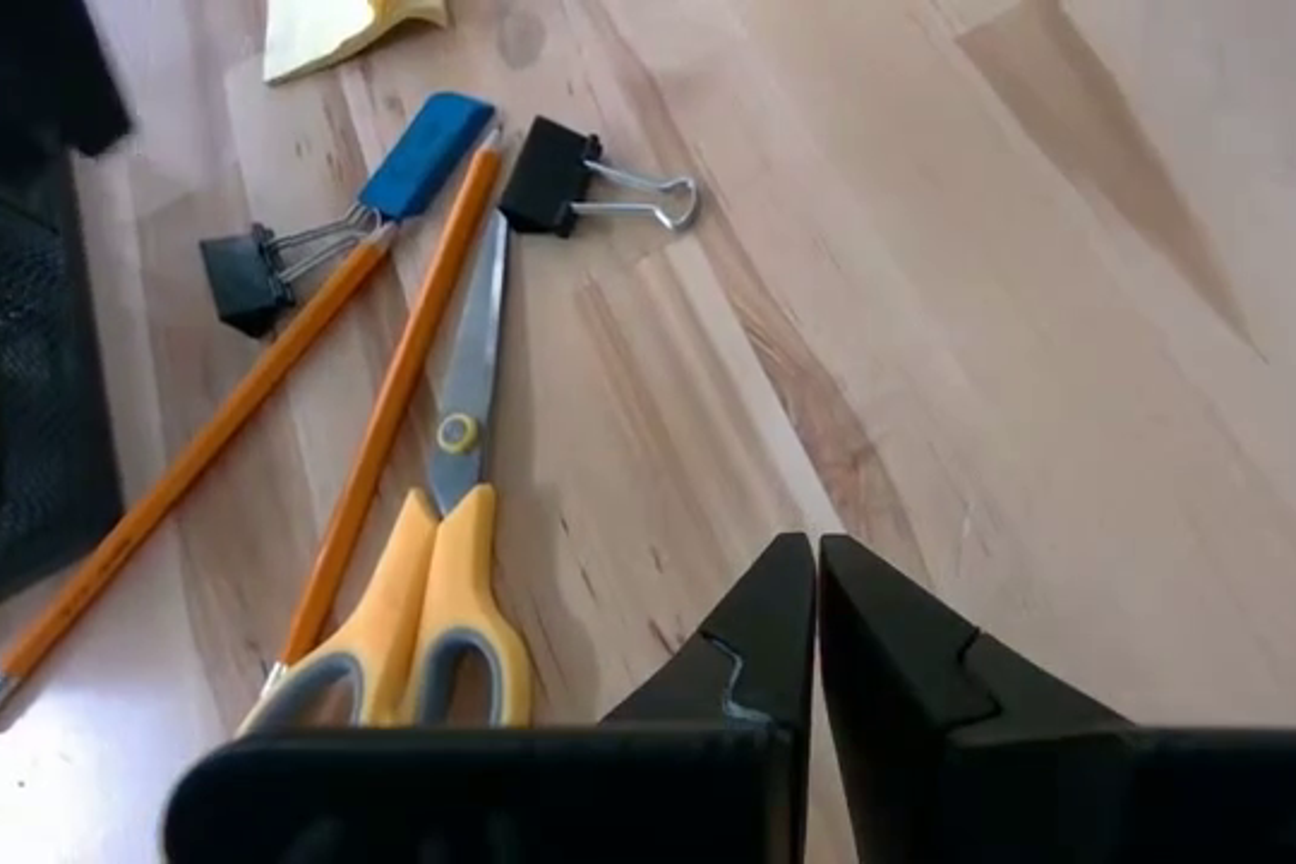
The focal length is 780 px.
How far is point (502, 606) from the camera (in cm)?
19.4
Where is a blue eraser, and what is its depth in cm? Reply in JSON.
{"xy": [450, 121], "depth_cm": 24.2}
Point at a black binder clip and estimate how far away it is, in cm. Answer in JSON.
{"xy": [546, 202], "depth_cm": 22.1}
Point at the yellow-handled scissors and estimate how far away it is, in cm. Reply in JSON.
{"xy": [423, 622], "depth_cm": 18.7}
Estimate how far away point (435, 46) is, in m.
0.262
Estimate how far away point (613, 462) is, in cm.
19.8
